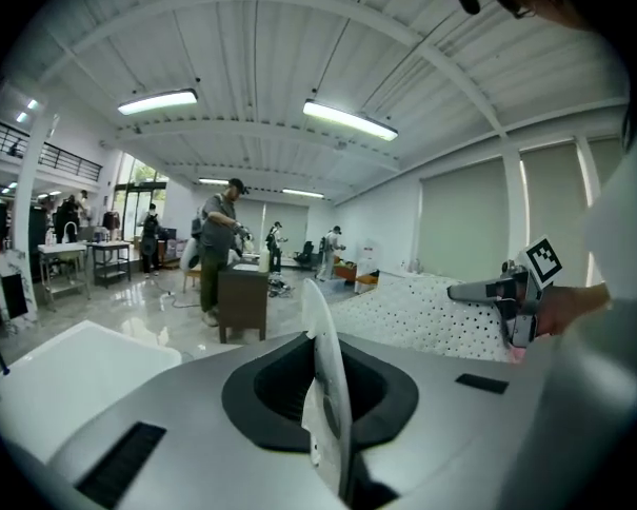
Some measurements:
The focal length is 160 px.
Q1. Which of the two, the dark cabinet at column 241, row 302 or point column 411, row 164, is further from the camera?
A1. point column 411, row 164

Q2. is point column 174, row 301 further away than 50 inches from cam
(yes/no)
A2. Yes.

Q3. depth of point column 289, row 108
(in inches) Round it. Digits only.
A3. 67

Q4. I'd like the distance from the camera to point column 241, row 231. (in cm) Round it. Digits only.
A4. 162

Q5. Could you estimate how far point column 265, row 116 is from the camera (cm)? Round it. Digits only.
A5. 186

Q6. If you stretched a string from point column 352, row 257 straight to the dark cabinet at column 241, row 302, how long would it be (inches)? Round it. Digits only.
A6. 149

